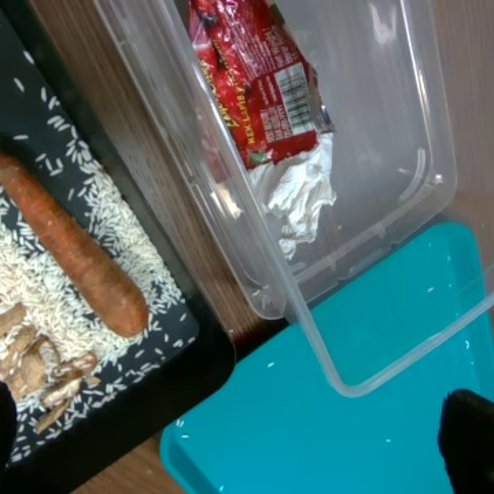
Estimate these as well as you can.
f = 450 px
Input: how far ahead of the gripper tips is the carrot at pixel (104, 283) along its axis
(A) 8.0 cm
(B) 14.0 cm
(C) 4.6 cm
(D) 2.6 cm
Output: B
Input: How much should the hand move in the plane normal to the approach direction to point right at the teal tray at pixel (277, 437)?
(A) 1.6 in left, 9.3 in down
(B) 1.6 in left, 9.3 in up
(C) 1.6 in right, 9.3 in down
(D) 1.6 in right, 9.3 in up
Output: C
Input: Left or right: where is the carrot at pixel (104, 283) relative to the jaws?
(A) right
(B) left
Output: B
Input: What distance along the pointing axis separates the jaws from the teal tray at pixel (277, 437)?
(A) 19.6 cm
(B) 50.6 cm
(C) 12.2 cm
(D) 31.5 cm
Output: A
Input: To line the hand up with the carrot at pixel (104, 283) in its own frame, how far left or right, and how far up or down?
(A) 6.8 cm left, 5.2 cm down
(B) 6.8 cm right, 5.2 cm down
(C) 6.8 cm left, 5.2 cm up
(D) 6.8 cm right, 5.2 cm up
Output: A
